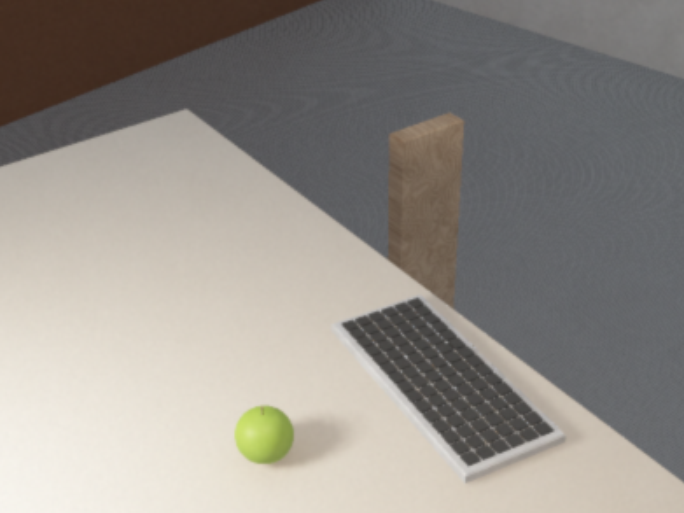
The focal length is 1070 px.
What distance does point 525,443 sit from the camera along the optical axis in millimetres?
1155

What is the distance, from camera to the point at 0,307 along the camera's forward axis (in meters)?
1.402

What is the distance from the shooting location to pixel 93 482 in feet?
3.722

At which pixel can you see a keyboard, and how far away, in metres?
(446, 387), 1.229 metres

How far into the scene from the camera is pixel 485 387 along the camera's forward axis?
1230 mm

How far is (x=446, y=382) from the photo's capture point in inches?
48.68

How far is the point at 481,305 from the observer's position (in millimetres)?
2913

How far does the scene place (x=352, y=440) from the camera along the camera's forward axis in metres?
1.183

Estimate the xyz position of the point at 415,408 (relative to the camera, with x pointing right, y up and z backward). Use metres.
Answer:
(0.083, -0.171, -1.204)

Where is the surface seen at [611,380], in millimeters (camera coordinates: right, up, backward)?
(660, -305, -2647)

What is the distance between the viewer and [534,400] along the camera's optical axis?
4.051ft
